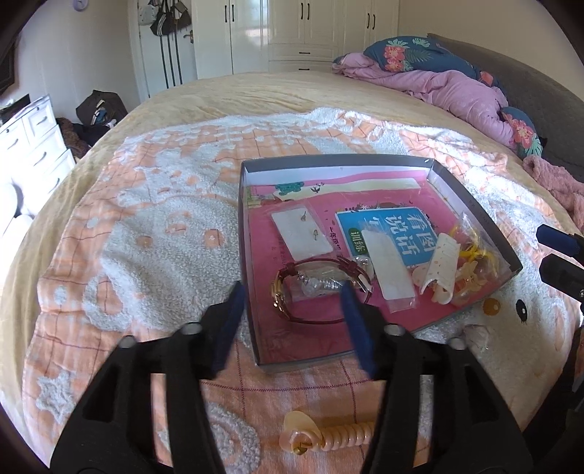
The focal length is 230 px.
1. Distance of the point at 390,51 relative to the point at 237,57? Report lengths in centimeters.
About 171.6 cm apart.
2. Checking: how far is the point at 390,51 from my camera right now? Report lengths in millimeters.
Looks like 861 mm.
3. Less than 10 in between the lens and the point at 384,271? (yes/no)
yes
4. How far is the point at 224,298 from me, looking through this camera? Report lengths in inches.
It's 7.2 in away.
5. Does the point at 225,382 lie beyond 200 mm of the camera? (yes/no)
no
